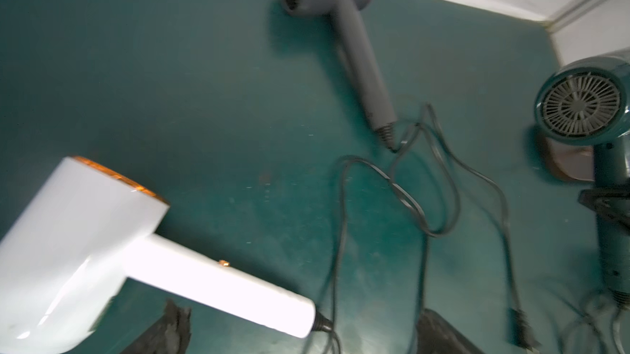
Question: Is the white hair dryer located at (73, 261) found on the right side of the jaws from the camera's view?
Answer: Nope.

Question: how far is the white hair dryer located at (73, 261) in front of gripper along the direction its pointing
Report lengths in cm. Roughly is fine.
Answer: 5 centimeters.

